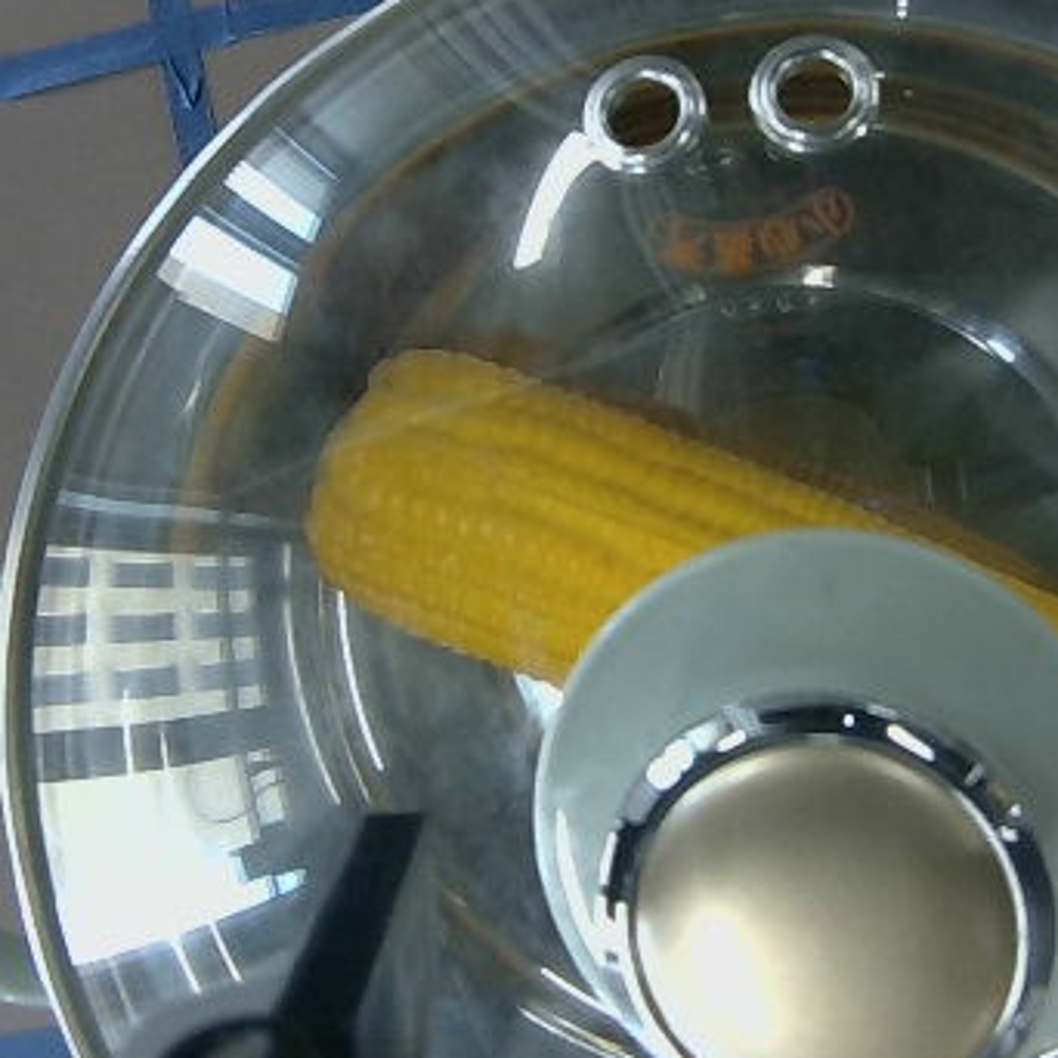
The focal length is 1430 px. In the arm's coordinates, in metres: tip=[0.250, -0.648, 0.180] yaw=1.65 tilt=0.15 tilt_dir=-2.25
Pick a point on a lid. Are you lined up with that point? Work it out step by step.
Lid: at (555, 174)
Where the gripper would land: (755, 865)
Offset right in the image ≈ -0.035 m
Offset up in the image ≈ 0.087 m
Image right, in the arm's axes = (cos(yaw), sin(yaw)) = (cos(1.65), sin(1.65)) = (-0.079, 0.997)
Image up, in the arm's axes = (-sin(yaw), cos(yaw)) = (-0.997, -0.079)
Move = offset right × image right + offset up × image up = -0.035 × (-0.079, 0.997) + 0.087 × (-0.997, -0.079) = (-0.084, -0.042) m
New position = tip + move = (0.250, -0.648) + (-0.084, -0.042) = (0.166, -0.690) m
Distance to move = √((-0.084)² + (-0.042)²) = 0.094 m
Lined up (within 0.02 m)? 0.094 ≥ 0.02, so no
